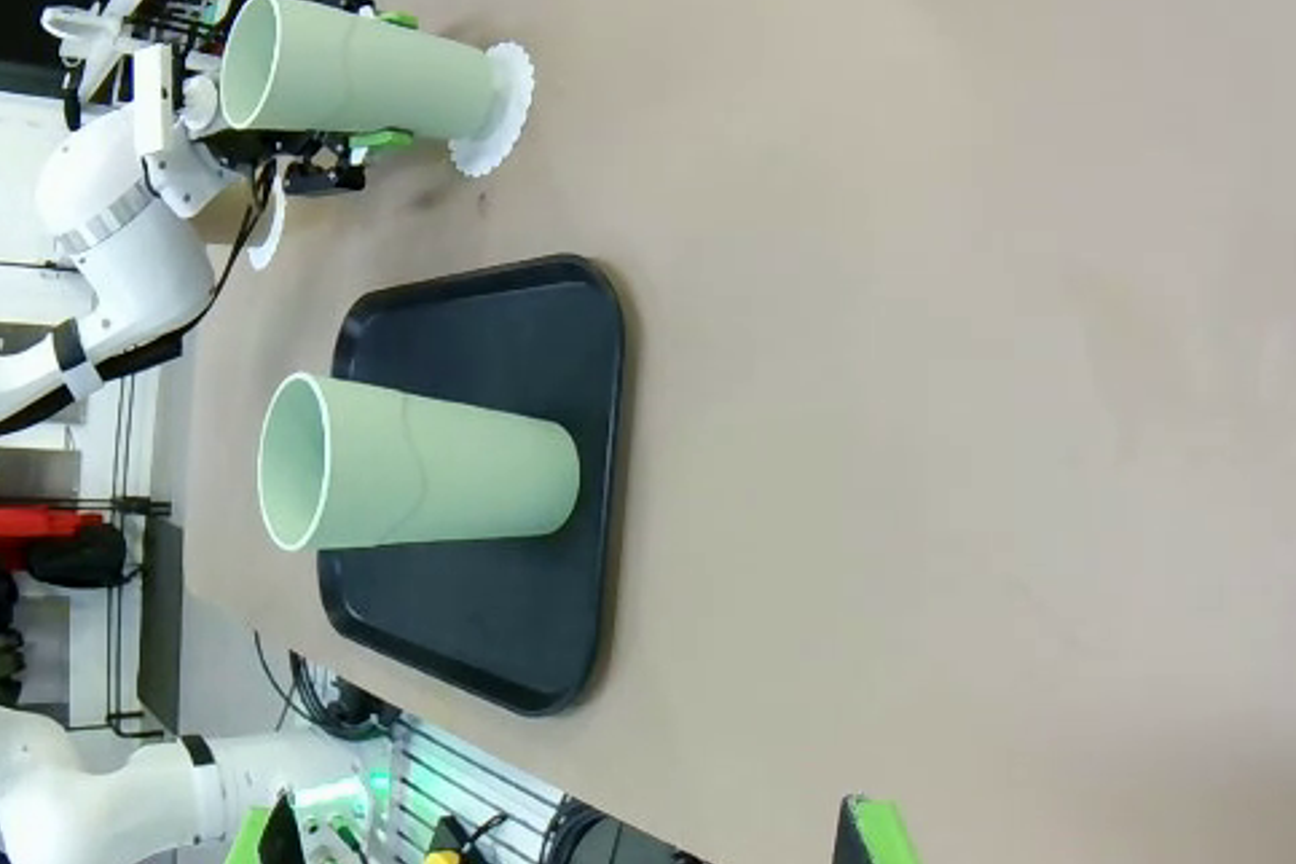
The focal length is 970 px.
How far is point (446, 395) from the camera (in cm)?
64.7
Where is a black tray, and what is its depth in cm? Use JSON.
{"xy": [497, 618], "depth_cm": 59.8}
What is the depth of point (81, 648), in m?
4.113
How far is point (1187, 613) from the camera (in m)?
0.284
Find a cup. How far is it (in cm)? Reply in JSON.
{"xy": [366, 465], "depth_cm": 44.2}
